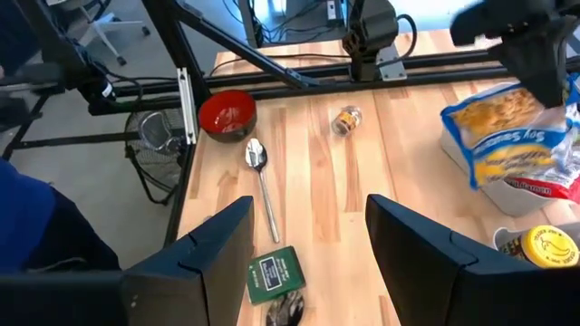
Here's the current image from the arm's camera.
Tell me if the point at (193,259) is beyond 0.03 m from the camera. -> yes
